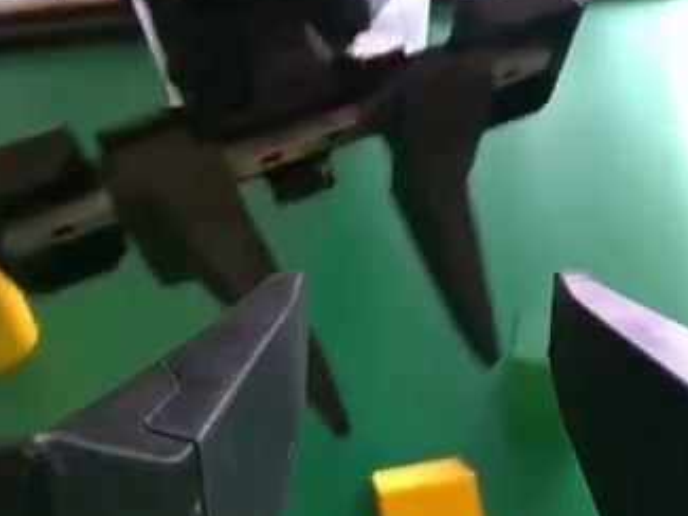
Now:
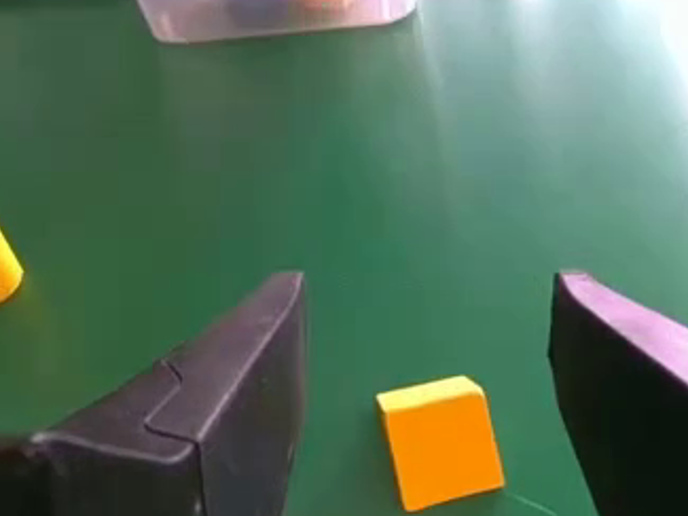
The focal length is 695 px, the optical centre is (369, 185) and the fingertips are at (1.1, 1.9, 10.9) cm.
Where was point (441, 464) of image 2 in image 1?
out of view
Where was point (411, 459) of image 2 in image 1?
out of view
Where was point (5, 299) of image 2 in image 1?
[19, 363]
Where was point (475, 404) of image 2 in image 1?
[466, 490]
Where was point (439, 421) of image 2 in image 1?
[432, 506]
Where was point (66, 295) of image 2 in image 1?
[78, 362]
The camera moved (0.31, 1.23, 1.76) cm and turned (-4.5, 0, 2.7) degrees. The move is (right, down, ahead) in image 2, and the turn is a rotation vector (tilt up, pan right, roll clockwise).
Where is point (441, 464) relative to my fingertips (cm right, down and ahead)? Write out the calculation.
In image 1: out of view, so can't triangulate
Estimated depth ≈ 20.2 cm
Right of the camera = (x - centre x) × depth / focal length = (441 - 369) × 20.2 / 695 = 2.1 cm
Down from the camera = (y - centre y) × depth / focal length = (464 - 185) × 20.2 / 695 = 8.1 cm
From the fingertips = (right, down, depth) - fingertips = (2.1, 8.1, 20.2) - (1.1, 1.9, 10.9) = (1.0, 6.2, 9.3) cm
Between the fingers? no
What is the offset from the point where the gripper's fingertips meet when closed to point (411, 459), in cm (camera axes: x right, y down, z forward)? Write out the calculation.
In image 1: out of view, so can't triangulate
Estimated depth ≈ 20.1 cm
Right of the camera = (x - centre x) × depth / focal length = (411 - 369) × 20.1 / 695 = 1.2 cm
Down from the camera = (y - centre y) × depth / focal length = (459 - 185) × 20.1 / 695 = 7.9 cm
From the fingertips = (right, down, depth) - fingertips = (1.2, 7.9, 20.1) - (1.1, 1.9, 10.9) = (0.1, 6.0, 9.2) cm
Between the fingers? no
